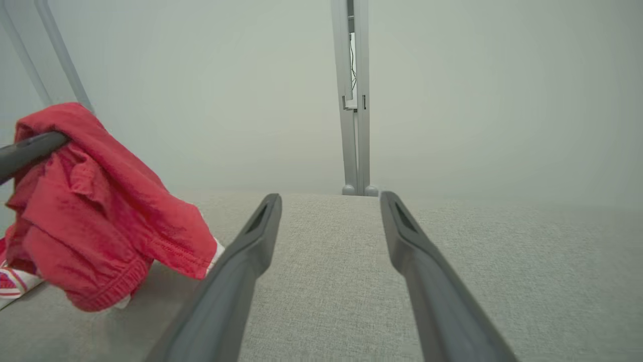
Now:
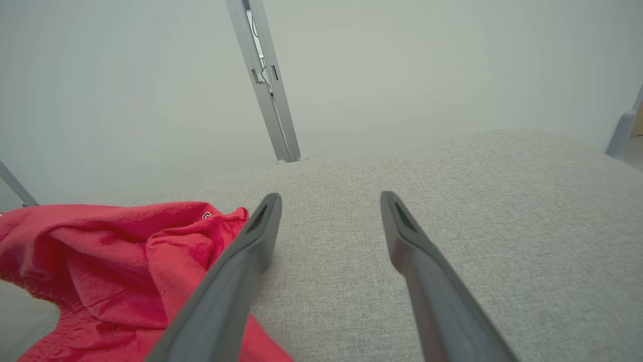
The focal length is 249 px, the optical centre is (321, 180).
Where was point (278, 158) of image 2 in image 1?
[346, 181]
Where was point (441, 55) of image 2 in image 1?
[550, 110]
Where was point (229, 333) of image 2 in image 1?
on the gripper
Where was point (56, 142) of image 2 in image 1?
[154, 129]
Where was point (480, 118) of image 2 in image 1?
[582, 184]
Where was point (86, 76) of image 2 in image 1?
[194, 79]
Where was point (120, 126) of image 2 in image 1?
[211, 126]
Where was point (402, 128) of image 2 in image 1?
[487, 178]
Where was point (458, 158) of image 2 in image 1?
[575, 241]
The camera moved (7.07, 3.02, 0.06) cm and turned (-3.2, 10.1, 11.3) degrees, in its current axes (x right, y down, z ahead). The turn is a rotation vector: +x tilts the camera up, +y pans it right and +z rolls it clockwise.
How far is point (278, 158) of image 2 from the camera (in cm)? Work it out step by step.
In image 1: (346, 181)
Lens distortion: small
With the camera's turn undone = (346, 181) rotated by (3.2, -10.1, -11.3) degrees = (301, 167)
Shift in x = 301 - 278 = 23 px
Pixels from centre = 301 - 321 = -20 px
Depth = (focal length * move right - pixels from centre * move ahead) / shift = (249 * 7.07 - (-20) * 0.06) / 23 = (1760.43 - (-1.2)) / 23 = 1761.63 / 23 = 76.6 cm
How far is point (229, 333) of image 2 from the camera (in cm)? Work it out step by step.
In image 1: it moves with the camera, so can't triangulate
Estimated depth ~ 6.2 cm
